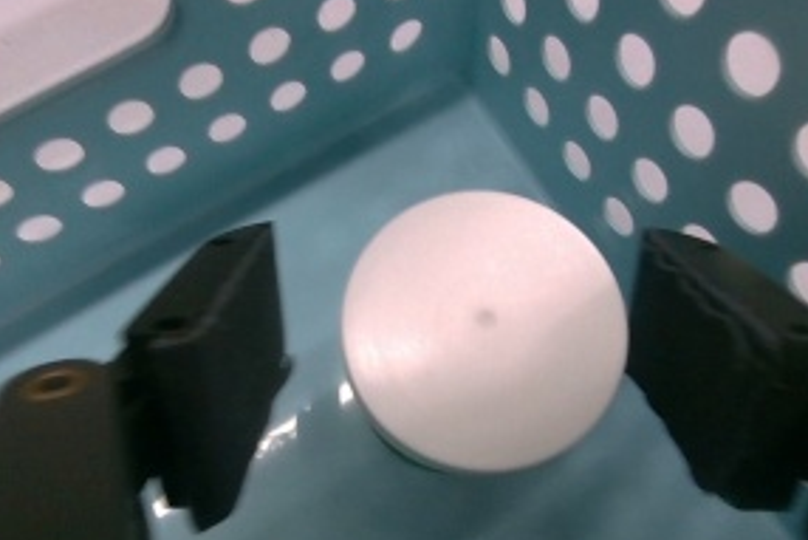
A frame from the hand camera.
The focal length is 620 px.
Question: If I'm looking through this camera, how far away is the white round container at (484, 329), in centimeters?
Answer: 8.4 cm.

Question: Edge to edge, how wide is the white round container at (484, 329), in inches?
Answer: 1.5 in.

